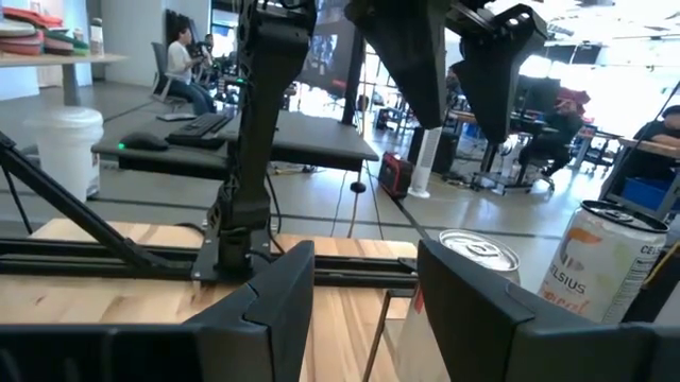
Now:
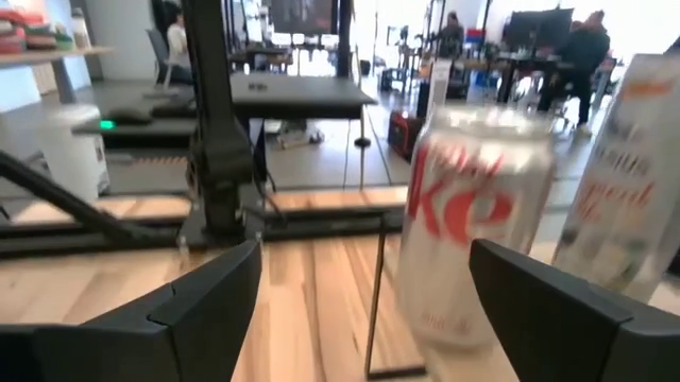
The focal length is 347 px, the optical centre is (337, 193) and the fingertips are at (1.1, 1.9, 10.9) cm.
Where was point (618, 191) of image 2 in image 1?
[565, 301]
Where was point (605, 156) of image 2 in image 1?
[557, 274]
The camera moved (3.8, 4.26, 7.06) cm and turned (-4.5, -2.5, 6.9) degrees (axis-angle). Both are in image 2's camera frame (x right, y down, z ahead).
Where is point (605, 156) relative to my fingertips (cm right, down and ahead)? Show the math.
Match in image 1: (557, 274)
Lens distortion: small
Without the rotation = (557, 274) rotated by (4.5, 2.5, -6.9) degrees = (583, 220)
Parallax in y = 220 - 156 = 64 px
Pixels from centre = 220 - 193 = 27 px
Depth = (focal length * move down - pixels from centre * move ahead) / parallax = (347 * 4.26 - 27 * 7.06) / 64 = (1478.22 - 190.62) / 64 = 1287.6 / 64 = 20.1 cm
Right of the camera: about 15.7 cm
Down from the camera: about -2.2 cm
From the fingertips = (right, down, depth) - fingertips = (15.7, -2.2, 20.1) - (1.1, 1.9, 10.9) = (14.6, -4.1, 9.2) cm
Between the fingers? no
